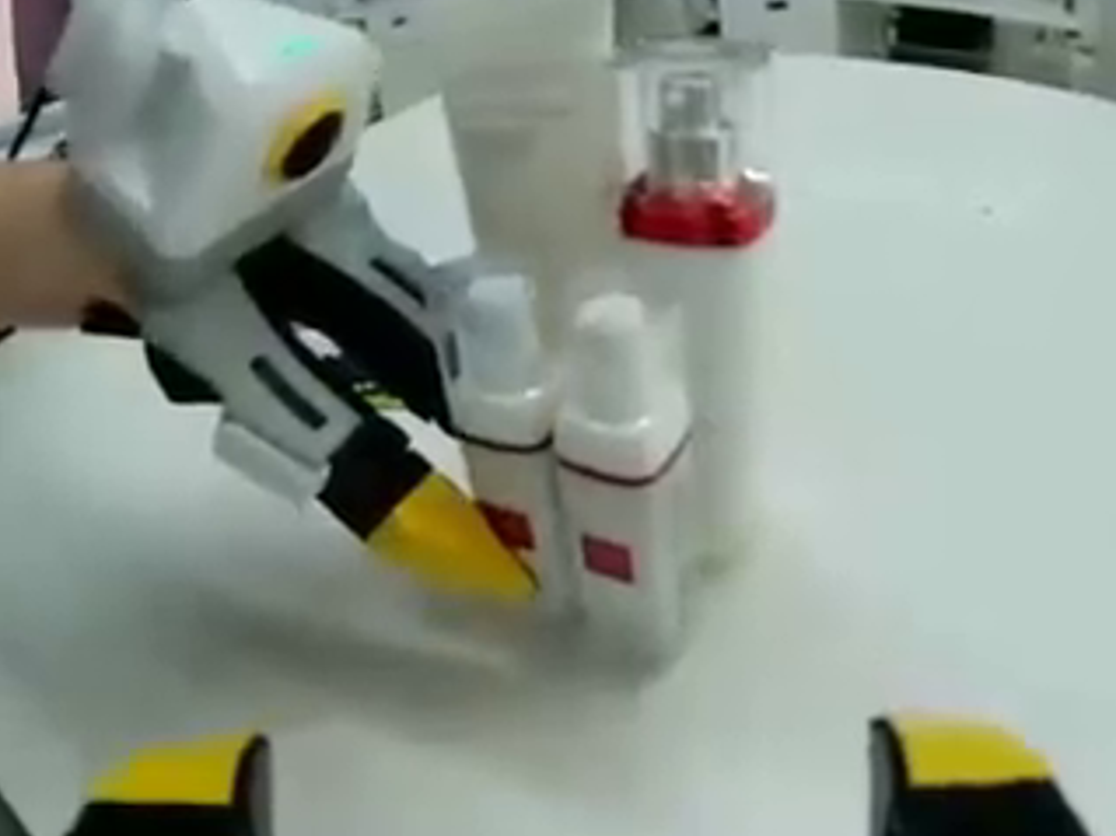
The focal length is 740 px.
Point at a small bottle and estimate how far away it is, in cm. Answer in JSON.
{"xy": [620, 431], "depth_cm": 16.4}
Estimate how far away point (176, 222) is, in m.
0.151
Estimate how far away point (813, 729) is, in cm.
19.0
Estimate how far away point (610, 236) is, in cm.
20.4
